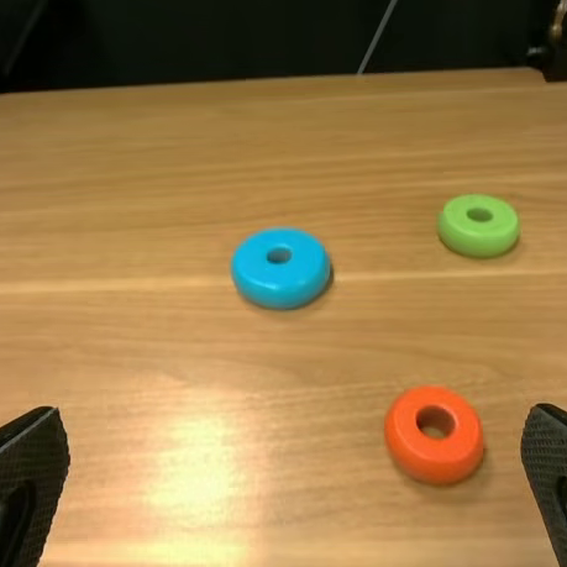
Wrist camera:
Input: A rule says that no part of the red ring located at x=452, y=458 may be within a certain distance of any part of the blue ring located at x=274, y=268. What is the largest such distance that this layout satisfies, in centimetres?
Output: 9 cm.
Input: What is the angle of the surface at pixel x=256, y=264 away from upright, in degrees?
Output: 89 deg.
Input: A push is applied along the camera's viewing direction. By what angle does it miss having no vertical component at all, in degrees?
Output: 43 deg.
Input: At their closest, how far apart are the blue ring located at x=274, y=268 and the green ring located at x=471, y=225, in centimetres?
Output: 8 cm.
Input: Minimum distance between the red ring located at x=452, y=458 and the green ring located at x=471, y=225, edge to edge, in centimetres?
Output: 12 cm.
